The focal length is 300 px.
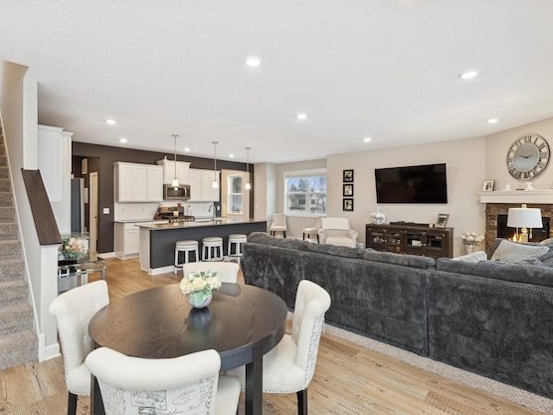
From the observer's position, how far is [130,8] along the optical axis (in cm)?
185

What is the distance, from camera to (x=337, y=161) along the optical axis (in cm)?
804

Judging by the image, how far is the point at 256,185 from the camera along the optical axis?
9.86 meters

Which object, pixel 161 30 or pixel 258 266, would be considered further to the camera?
pixel 258 266

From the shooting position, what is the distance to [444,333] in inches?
102

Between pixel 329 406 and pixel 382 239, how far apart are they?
17.2ft

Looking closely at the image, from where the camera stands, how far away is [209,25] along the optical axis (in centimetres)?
206

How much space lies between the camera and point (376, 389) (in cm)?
231

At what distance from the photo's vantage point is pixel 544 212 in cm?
479

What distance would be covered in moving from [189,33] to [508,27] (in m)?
2.26

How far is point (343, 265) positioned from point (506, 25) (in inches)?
90.1

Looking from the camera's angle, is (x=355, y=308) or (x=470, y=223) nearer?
(x=355, y=308)

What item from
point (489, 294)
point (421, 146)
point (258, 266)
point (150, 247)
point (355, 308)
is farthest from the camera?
point (421, 146)

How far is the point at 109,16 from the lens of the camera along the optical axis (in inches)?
76.0

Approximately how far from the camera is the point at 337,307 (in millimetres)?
3227

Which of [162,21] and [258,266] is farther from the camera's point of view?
[258,266]

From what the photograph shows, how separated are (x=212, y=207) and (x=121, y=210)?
2518mm

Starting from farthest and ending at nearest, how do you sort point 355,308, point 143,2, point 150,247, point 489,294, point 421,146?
point 421,146 > point 150,247 > point 355,308 > point 489,294 > point 143,2

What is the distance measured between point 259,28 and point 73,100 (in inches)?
109

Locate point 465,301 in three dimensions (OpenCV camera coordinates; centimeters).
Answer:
(149, 74, 246)

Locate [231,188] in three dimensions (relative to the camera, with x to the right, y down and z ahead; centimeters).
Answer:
(-149, -61, 969)

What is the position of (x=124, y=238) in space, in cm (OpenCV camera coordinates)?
(-339, 69, 654)

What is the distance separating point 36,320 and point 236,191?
292 inches
